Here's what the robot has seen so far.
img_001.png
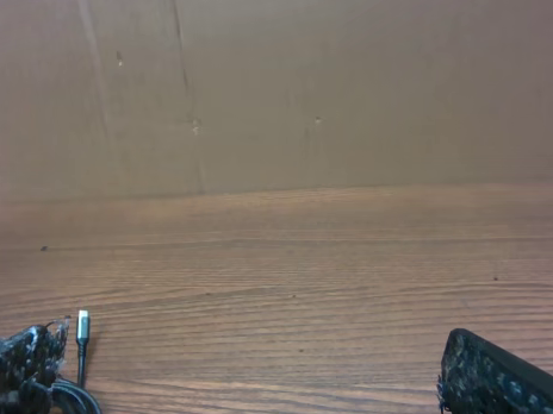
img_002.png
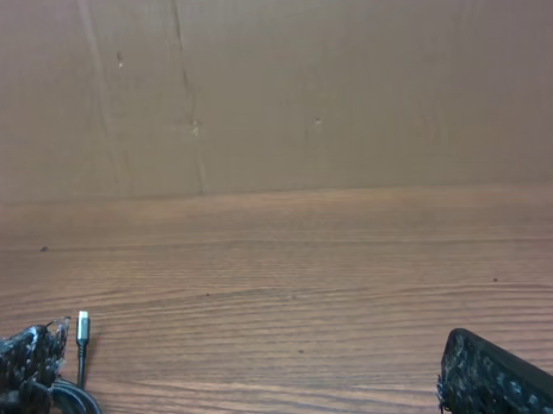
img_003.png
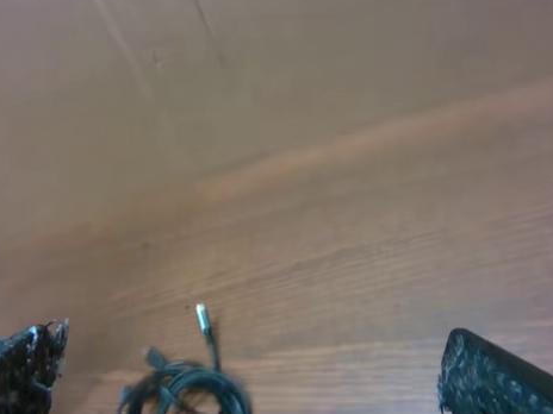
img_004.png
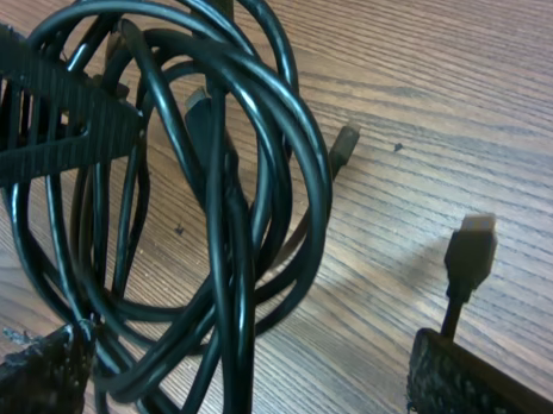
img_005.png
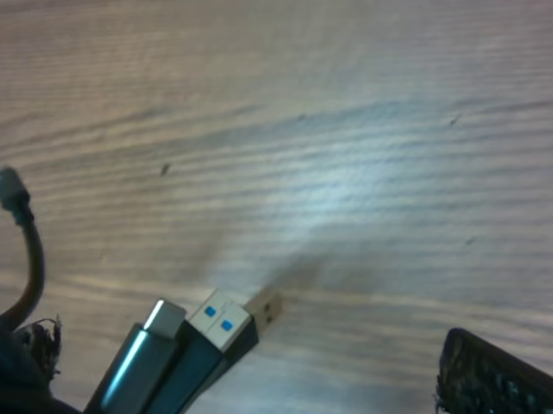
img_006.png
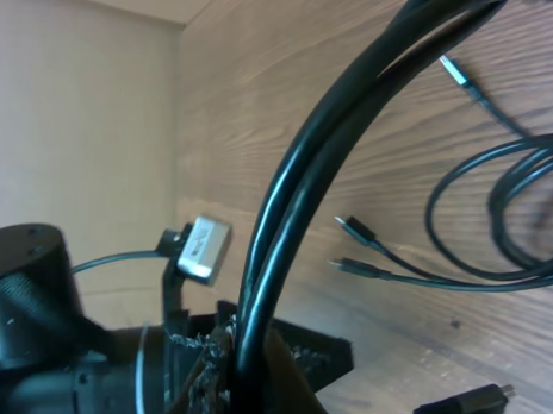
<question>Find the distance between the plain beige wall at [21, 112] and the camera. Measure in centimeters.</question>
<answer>74.6</answer>
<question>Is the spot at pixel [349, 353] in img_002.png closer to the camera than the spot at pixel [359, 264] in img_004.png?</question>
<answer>no</answer>
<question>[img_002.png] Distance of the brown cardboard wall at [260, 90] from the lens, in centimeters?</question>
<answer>57.7</answer>
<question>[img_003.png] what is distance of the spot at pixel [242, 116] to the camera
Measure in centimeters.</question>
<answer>63.1</answer>
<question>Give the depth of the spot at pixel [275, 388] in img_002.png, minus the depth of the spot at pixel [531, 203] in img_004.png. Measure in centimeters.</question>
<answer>6.0</answer>
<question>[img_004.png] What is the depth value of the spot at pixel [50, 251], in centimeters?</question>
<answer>34.0</answer>
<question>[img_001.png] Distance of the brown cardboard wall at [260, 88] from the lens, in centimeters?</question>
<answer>57.6</answer>
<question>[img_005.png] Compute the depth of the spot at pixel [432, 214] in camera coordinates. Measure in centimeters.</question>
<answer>23.2</answer>
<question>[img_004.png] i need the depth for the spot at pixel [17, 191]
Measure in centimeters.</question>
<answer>11.7</answer>
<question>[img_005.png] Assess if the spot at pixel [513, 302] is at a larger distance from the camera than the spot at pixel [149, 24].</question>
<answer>no</answer>
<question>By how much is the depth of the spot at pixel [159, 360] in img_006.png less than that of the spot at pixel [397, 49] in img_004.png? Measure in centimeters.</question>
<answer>6.3</answer>
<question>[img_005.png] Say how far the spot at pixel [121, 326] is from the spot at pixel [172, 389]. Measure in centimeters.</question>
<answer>14.0</answer>
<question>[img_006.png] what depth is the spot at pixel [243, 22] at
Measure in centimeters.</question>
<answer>59.6</answer>
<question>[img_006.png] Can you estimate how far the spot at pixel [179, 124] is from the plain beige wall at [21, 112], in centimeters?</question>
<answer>31.7</answer>
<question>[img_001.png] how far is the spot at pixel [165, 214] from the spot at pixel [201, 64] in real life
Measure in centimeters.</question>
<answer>23.4</answer>
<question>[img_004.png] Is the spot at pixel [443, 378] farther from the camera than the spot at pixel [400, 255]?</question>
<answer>no</answer>
